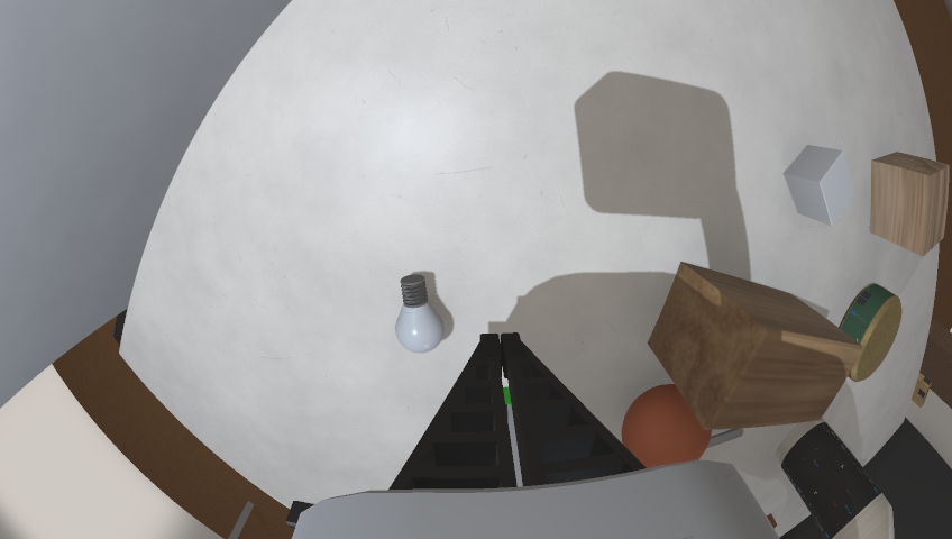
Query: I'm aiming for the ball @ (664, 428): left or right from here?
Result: Pretty sure it's right.
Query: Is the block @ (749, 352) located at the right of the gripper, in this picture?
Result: yes
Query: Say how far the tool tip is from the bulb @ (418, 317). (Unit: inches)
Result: Roughly 1.9 inches.
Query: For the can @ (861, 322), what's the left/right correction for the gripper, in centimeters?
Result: That's 30.0 centimeters to the right.
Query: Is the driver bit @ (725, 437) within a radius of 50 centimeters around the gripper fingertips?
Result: yes
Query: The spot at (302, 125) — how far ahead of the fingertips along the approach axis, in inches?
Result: 2.2 inches more.
